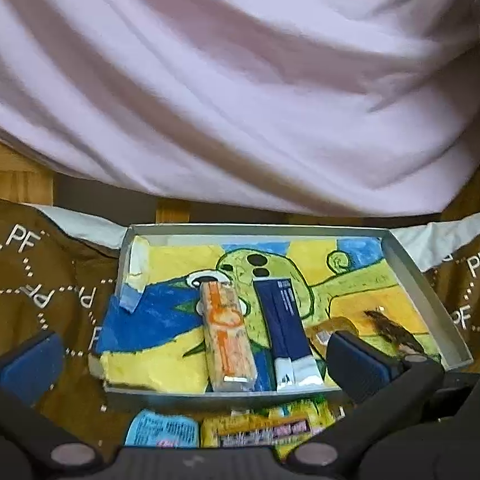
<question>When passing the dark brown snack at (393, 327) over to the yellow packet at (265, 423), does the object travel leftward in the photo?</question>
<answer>yes</answer>
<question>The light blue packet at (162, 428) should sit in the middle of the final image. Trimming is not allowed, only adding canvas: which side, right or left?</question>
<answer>left</answer>
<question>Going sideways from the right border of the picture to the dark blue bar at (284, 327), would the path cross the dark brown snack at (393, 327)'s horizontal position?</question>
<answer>yes</answer>
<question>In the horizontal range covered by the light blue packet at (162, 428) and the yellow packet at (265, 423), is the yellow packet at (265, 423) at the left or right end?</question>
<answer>right</answer>
